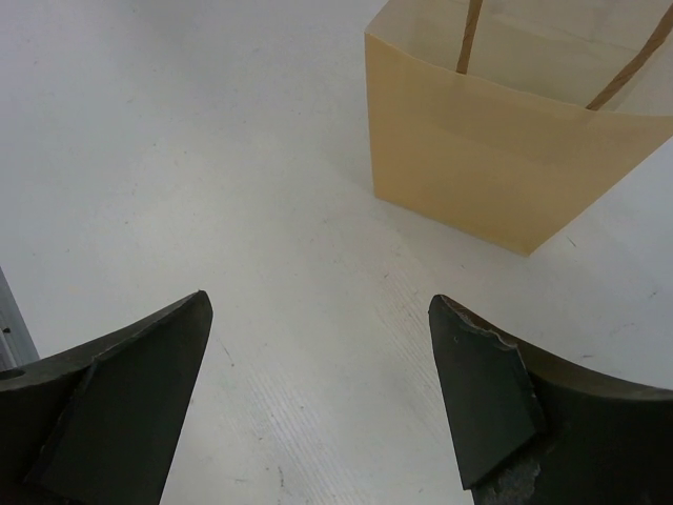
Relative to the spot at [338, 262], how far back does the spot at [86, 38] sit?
Roughly 0.103 m.
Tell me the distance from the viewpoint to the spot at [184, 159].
Roughly 0.427 m.
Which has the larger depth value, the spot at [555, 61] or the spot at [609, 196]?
The spot at [609, 196].
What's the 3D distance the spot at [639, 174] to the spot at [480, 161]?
Roughly 0.223 m.
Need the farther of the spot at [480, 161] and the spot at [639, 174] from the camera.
The spot at [639, 174].
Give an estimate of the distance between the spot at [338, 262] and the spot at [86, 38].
Roughly 0.412 m.
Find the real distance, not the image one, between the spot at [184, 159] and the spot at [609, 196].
Roughly 0.411 m.
